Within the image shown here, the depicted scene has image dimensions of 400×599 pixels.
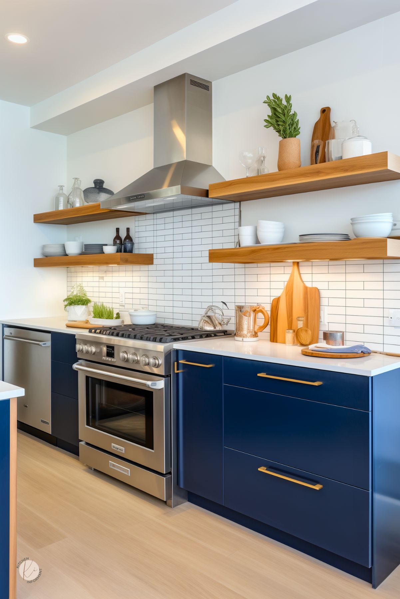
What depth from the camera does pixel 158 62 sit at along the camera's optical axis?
326 cm

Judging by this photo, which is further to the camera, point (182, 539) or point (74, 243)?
point (74, 243)

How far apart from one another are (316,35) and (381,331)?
5.70ft

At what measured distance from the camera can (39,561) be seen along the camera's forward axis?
2.26m

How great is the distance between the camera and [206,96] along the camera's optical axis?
344 centimetres

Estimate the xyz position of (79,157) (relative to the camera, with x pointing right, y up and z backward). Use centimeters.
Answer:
(-121, 143, -478)

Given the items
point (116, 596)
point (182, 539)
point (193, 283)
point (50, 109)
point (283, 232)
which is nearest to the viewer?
point (116, 596)

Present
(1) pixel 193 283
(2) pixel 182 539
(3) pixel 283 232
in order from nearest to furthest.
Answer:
(2) pixel 182 539
(3) pixel 283 232
(1) pixel 193 283

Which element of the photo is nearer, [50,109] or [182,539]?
[182,539]

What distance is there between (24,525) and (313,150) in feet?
8.62

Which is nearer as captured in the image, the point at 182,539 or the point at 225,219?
the point at 182,539

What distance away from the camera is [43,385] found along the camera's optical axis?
12.9ft

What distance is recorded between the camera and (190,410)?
2781 millimetres

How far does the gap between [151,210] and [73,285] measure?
1.55 metres

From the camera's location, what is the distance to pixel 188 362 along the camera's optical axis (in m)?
2.78

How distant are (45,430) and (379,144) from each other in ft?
10.7

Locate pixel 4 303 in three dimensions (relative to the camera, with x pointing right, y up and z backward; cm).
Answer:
(-185, -4, -449)

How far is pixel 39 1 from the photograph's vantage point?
2.81m

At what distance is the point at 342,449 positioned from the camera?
6.81 feet

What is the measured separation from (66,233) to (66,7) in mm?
2461

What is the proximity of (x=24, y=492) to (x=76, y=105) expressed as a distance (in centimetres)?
303

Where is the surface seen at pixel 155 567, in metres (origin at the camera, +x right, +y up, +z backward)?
(-0.21, -1.26, -2.22)

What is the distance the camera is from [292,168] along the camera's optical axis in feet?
8.85
